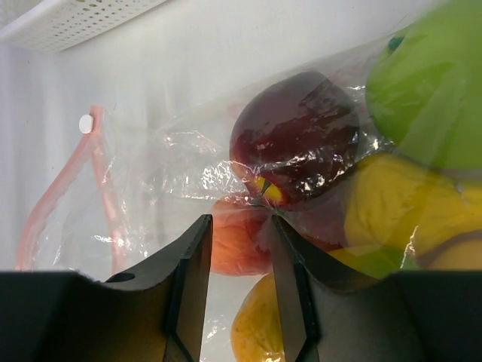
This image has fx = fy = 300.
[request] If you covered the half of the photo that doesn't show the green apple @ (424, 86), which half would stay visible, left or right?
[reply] right
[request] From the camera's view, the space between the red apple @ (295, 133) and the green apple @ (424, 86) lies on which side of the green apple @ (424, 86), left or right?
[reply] left
